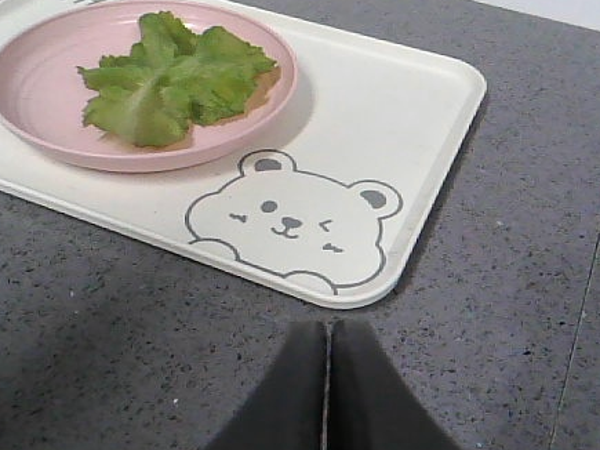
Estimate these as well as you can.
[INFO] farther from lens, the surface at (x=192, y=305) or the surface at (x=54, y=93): the surface at (x=54, y=93)
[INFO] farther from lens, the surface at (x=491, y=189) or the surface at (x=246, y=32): the surface at (x=246, y=32)
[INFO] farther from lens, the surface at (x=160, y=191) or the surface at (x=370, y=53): the surface at (x=370, y=53)
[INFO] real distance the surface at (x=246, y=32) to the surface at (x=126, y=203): 187 mm
